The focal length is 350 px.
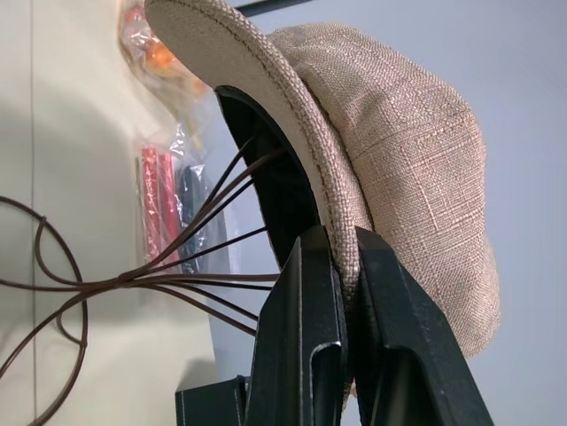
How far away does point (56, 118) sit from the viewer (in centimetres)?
33.3

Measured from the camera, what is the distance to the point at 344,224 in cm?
7.6

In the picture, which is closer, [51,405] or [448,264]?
[448,264]

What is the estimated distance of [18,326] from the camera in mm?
240

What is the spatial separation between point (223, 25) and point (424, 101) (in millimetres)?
65

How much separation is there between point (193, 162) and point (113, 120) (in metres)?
0.141

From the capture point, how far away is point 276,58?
0.289ft

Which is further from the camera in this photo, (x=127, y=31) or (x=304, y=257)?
(x=127, y=31)

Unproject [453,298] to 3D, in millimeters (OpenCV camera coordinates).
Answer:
(53, 26, 106)

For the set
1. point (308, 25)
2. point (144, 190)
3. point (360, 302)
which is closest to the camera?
point (360, 302)

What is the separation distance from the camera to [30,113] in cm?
30.7

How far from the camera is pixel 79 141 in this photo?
0.355 meters

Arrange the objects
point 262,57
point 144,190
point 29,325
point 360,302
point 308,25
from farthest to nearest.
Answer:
point 144,190, point 29,325, point 308,25, point 262,57, point 360,302

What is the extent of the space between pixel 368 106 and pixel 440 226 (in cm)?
4.3

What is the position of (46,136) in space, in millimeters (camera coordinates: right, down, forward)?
(-212, -70, 315)

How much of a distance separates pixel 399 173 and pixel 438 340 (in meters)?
0.055

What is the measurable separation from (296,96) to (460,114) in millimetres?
58

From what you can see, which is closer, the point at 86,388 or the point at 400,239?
the point at 400,239

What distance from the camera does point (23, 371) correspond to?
0.235 m

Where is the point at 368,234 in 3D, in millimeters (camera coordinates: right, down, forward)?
(21, 5, 82)

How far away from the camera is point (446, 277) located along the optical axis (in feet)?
0.347

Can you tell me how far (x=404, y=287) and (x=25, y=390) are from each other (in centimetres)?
27.7

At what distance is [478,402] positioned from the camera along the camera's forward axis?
0.054 metres
